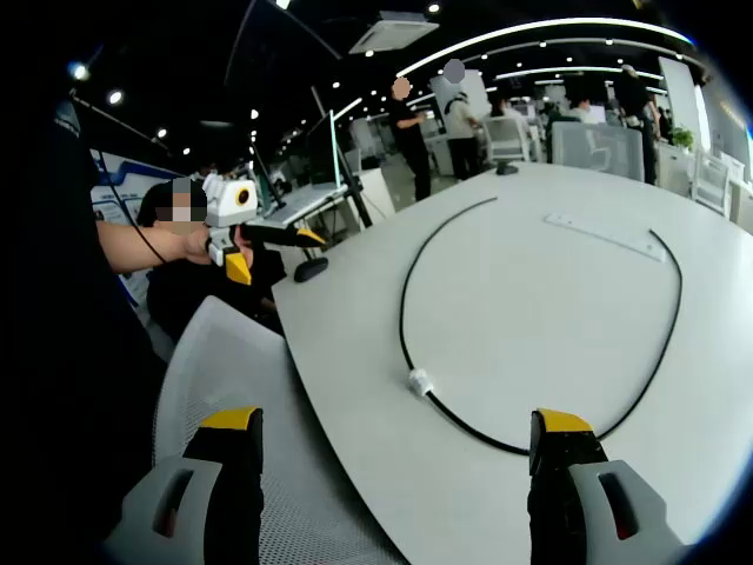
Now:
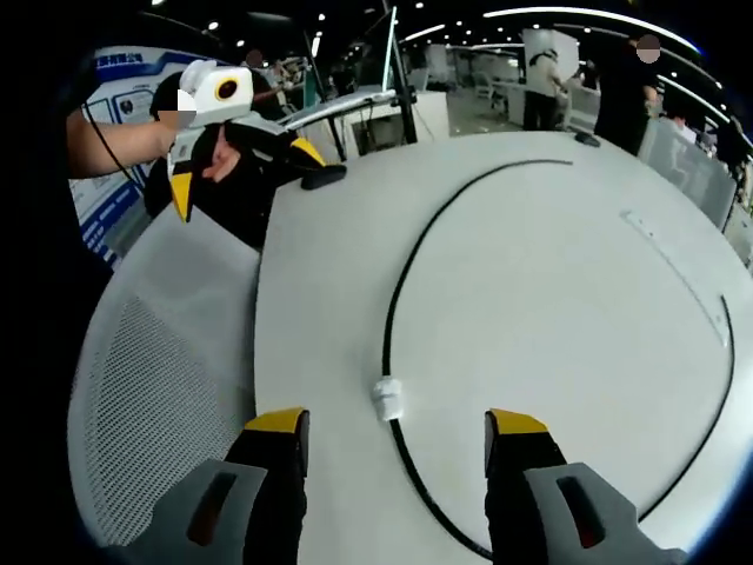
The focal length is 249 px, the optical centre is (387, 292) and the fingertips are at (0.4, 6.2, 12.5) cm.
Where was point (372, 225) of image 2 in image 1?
[364, 294]
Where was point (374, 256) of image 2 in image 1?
[373, 312]
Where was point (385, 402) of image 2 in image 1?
[419, 383]
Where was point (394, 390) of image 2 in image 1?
[421, 375]
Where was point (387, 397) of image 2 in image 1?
[418, 380]
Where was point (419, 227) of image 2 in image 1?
[399, 285]
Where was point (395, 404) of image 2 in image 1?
[425, 382]
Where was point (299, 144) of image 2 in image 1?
[304, 232]
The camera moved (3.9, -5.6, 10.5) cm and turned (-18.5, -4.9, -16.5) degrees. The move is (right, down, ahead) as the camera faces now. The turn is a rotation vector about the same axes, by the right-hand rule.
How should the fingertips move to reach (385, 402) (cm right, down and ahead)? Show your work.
Same point in image 1: (419, 383)
Lens distortion: small
Without the rotation = (419, 383) rotated by (18.5, 4.9, 16.5) degrees = (423, 308)
Parallax in y = 308 - 402 = -94 px
Pixels from centre = 308 - 292 = 16 px
Depth = (focal length * move down - pixels from centre * move ahead) / parallax = (249 * (-5.6) - 16 * 10.5) / (-94) = (-1394.4 - 168) / (-94) = -1562.4 / (-94) = 16.6 cm
Right of the camera ≈ -0.1 cm
Down from the camera ≈ 7.9 cm
From the fingertips = (right, down, depth) - fingertips = (-0.1, 7.9, 16.6) - (0.4, 6.2, 12.5) = (-0.5, 1.7, 4.1) cm
Between the fingers? no
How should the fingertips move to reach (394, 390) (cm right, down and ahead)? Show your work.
Same point in image 1: (421, 375)
Lens distortion: small
Without the rotation = (421, 375) rotated by (18.5, 4.9, 16.5) degrees = (428, 302)
Parallax in y = 302 - 390 = -88 px
Pixels from centre = 302 - 292 = 10 px
Depth = (focal length * move down - pixels from centre * move ahead) / parallax = (249 * (-5.6) - 10 * 10.5) / (-88) = (-1394.4 - 105) / (-88) = -1499.4 / (-88) = 17.0 cm
Right of the camera ≈ 0.5 cm
Down from the camera ≈ 7.1 cm
From the fingertips = (right, down, depth) - fingertips = (0.5, 7.1, 17.0) - (0.4, 6.2, 12.5) = (0.1, 0.9, 4.5) cm
Between the fingers? no
